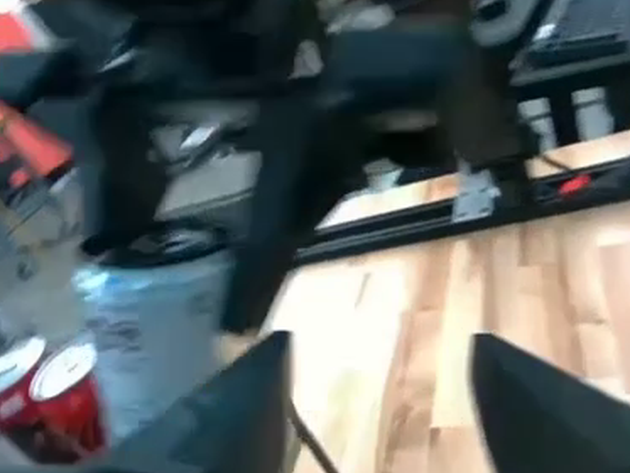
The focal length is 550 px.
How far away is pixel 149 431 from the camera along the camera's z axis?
6.5cm

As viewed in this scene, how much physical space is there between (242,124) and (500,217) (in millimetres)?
603

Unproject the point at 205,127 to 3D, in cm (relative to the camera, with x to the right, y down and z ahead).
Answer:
(-4.4, -4.3, 22.2)

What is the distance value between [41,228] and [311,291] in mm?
4088

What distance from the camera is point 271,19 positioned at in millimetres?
192

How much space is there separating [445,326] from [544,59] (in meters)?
0.57

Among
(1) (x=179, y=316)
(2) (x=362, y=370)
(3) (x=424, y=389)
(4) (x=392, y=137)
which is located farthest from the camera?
(2) (x=362, y=370)

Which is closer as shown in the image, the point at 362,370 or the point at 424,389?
the point at 424,389

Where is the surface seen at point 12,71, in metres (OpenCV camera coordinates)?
(-0.117, -0.064, 0.217)

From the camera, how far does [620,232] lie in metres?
0.64

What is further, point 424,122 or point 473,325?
point 473,325

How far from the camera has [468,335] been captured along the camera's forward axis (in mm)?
606

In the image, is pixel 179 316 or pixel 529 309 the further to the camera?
pixel 529 309

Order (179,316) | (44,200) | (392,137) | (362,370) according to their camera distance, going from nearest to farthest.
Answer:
(179,316), (392,137), (362,370), (44,200)

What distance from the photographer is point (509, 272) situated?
0.66 m

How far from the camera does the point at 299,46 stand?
20.6cm

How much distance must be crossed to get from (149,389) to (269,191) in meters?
0.07

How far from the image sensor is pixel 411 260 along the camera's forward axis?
76.8 cm

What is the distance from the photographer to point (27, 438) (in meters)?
0.37

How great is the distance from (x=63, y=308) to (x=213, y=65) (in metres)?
3.36

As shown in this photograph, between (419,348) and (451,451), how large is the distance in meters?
0.14

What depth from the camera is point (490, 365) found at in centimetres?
9.2

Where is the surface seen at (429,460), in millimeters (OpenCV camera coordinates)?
(107, 208, 496)
